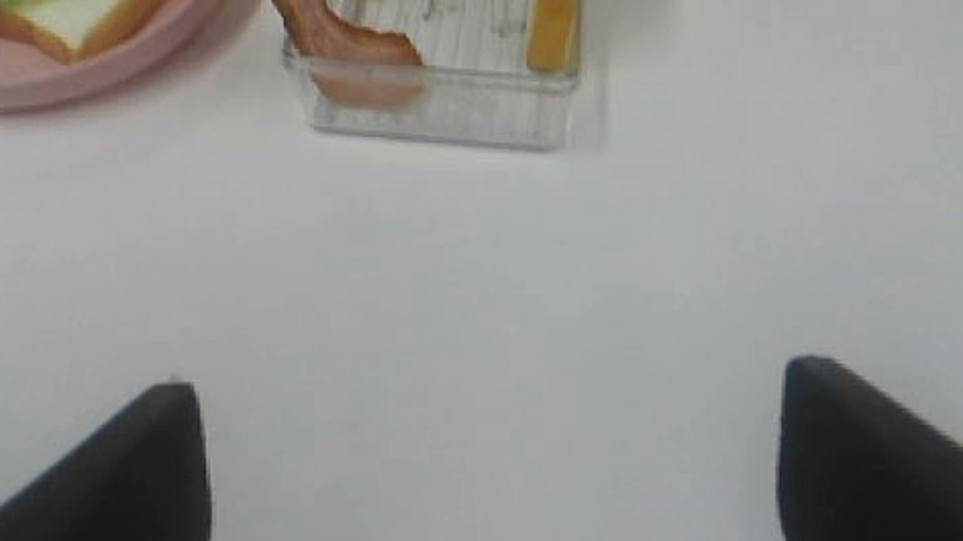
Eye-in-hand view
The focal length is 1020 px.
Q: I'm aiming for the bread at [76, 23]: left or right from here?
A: left
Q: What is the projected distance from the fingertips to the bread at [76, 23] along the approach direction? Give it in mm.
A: 379 millimetres
